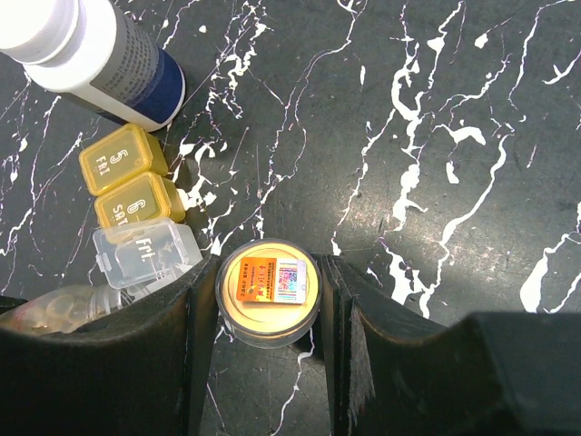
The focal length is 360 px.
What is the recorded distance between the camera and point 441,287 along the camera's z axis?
0.17m

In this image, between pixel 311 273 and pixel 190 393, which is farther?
pixel 311 273

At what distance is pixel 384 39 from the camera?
18.7cm

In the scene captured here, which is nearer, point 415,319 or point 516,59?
point 415,319

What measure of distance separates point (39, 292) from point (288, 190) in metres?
0.18

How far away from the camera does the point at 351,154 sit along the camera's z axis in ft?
0.61

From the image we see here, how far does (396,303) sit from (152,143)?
0.548 ft

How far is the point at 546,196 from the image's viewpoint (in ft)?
0.54

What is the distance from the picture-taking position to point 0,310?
159 millimetres

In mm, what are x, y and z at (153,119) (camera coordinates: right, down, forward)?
(-78, -58, 202)

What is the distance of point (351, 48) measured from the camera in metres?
0.19

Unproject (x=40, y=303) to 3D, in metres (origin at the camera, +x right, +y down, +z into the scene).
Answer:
(-0.109, 0.036, 0.154)

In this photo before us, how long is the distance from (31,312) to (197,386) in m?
0.10

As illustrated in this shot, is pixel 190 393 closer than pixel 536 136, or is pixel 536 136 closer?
pixel 190 393

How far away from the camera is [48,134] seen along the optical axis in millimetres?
236

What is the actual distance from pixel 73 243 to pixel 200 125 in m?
0.11

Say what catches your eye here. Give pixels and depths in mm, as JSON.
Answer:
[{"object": "cap", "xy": [268, 298], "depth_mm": 126}]

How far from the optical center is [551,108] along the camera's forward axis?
6.53 inches
